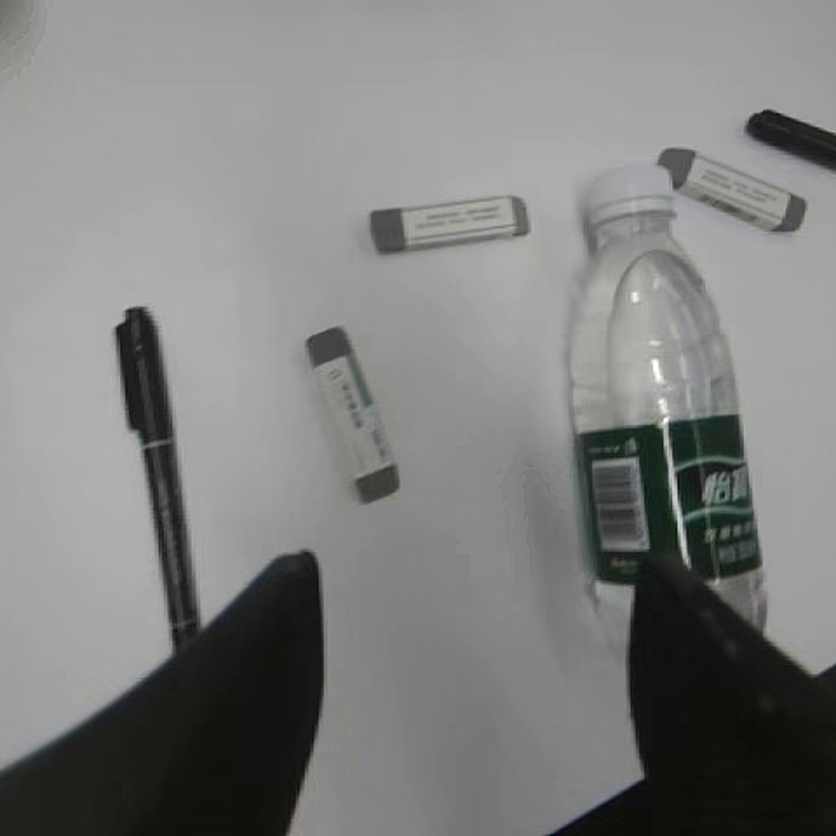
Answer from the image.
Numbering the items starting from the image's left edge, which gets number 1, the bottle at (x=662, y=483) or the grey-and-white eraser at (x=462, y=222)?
the grey-and-white eraser

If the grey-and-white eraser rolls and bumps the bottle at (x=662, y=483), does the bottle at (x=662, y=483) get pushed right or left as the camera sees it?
right

